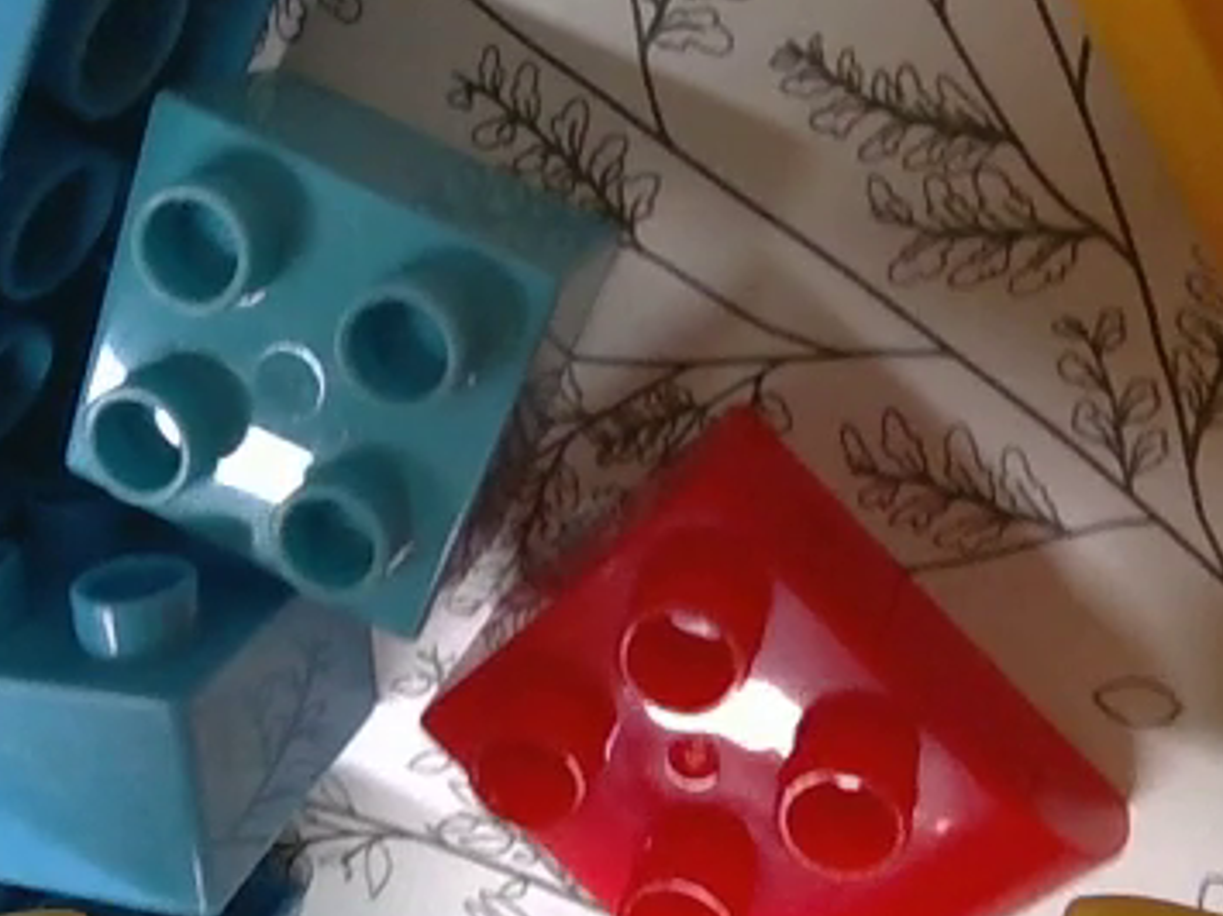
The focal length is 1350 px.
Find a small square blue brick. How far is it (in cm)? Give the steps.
Pixel: (335, 304)
Edges: (216, 537), (409, 129)
Size in pixels = √((409 − 216)² + (537 − 129)²) = 451 px
Physical size ≈ 3.4 cm
Distance = focal length × physical size / size in pixels = 1350 × 3.4 / 451 = 10.2 cm
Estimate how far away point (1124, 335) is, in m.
0.099
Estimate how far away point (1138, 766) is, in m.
0.110
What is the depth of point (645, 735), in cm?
10.0
